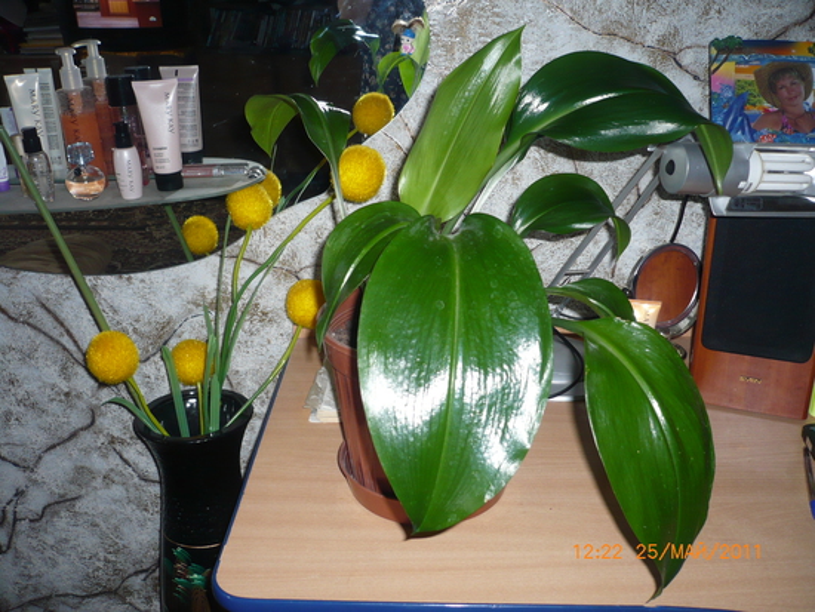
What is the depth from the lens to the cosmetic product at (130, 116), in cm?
114.4
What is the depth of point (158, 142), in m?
1.102
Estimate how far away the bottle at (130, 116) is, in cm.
114.4
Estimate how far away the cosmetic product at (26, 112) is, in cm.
115.8
